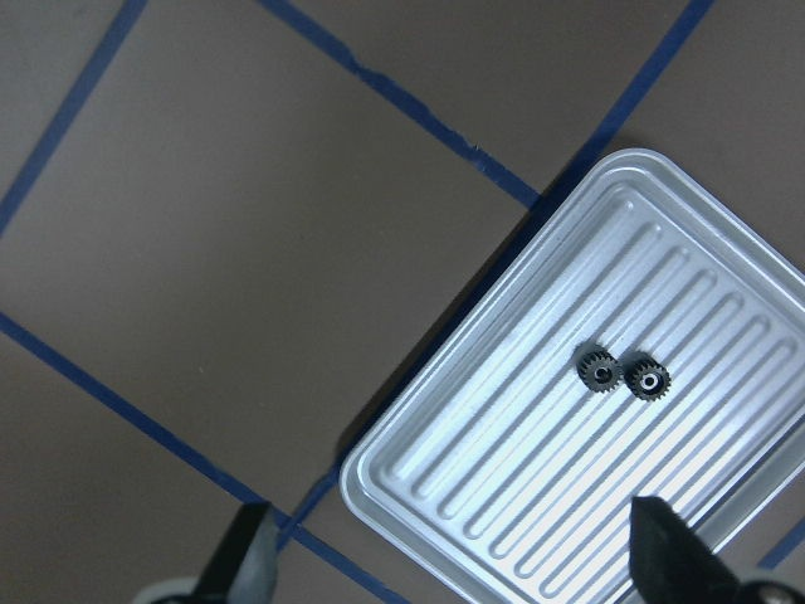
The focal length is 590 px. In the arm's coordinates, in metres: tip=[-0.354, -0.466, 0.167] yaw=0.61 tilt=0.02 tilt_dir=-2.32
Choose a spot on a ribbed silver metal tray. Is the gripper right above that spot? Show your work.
Ribbed silver metal tray: pixel (501, 472)
Where the gripper would land: (434, 369)
Error right in the picture ≈ 0.038 m
Error up in the picture ≈ -0.063 m
Picture right, in the arm's axes = (cos(yaw), sin(yaw)) = (cos(0.61), sin(0.61)) = (0.820, 0.573)
Picture up, in the arm's axes = (-sin(yaw), cos(yaw)) = (-0.573, 0.820)
Move = error right × picture right + error up × picture up = 0.038 × (0.820, 0.573) + (-0.063) × (-0.573, 0.820) = (0.067, -0.030) m
Goal = tip + move = (-0.354, -0.466) + (0.067, -0.030) = (-0.287, -0.496) m
Distance to move = √(0.067² + (-0.030)²) = 0.073 m
Lined up (within 0.02 m)? 0.073 ≥ 0.02, so no
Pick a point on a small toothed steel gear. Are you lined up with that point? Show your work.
Small toothed steel gear: pixel (599, 370)
Where the gripper would land: (434, 369)
Error right in the picture ≈ 0.090 m
Error up in the picture ≈ -0.001 m
Picture right, in the arm's axes = (cos(yaw), sin(yaw)) = (cos(0.61), sin(0.61)) = (0.820, 0.573)
Picture up, in the arm's axes = (-sin(yaw), cos(yaw)) = (-0.573, 0.820)
Move = error right × picture right + error up × picture up = 0.090 × (0.820, 0.573) + (-0.001) × (-0.573, 0.820) = (0.074, 0.051) m
Goal = tip + move = (-0.354, -0.466) + (0.074, 0.051) = (-0.280, -0.415) m
Distance to move = √(0.074² + 0.051²) = 0.090 m
Lined up (within 0.02 m)? 0.090 ≥ 0.02, so no
